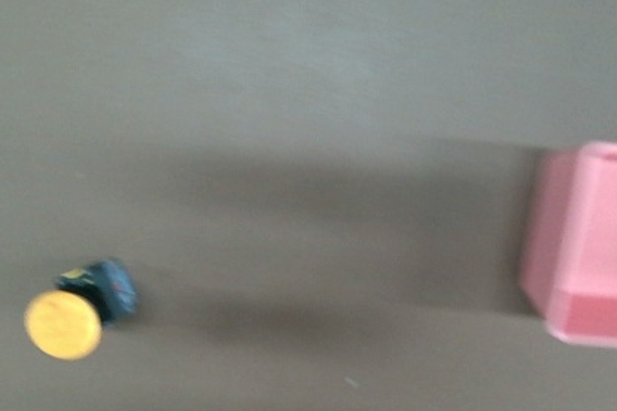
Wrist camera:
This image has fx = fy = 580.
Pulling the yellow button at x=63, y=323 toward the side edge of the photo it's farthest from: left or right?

right

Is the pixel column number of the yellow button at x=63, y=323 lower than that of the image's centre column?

yes

